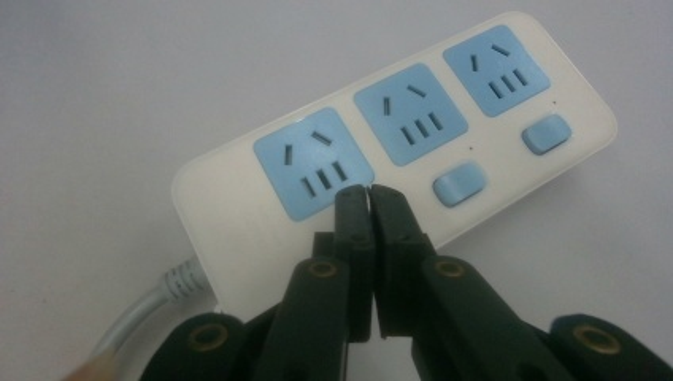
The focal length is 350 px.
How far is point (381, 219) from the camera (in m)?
0.082
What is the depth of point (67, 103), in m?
0.159
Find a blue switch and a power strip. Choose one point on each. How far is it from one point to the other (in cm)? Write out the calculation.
Blue switch: at (459, 184), depth ≈ 12.4 cm
Power strip: at (469, 123), depth ≈ 13.2 cm
Gap in the image plane ≈ 2.5 cm
Depth gap = 13.2 - 12.4 = 0.8 cm
Distance = sqrt(gap in the image plane^2 + depth gap^2) = sqrt(2.5^2 + 0.8^2) = 2.6 cm
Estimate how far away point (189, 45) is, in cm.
17.0
